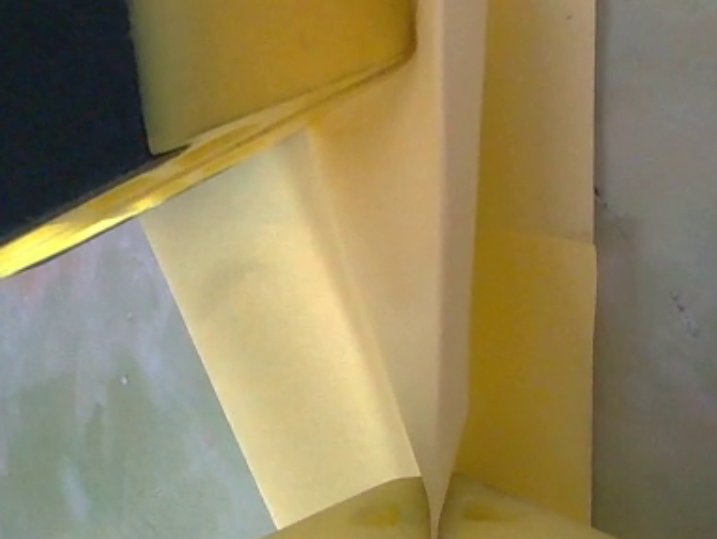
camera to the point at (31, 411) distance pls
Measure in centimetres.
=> 19.9
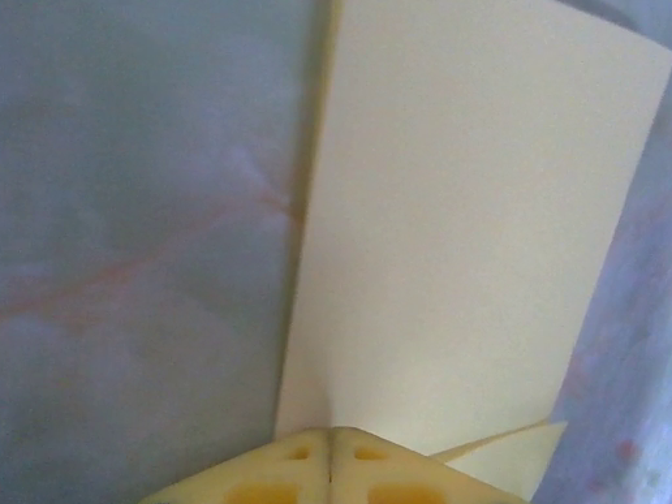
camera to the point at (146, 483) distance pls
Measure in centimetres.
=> 7.1
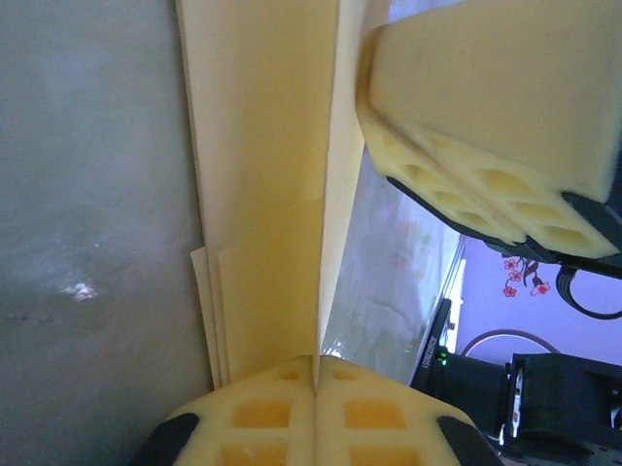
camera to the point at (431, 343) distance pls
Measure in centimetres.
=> 37.1
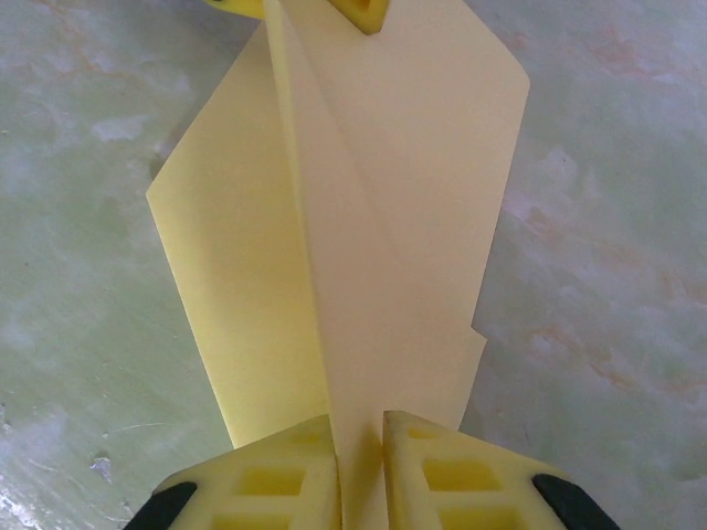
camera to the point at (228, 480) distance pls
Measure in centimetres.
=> 6.7
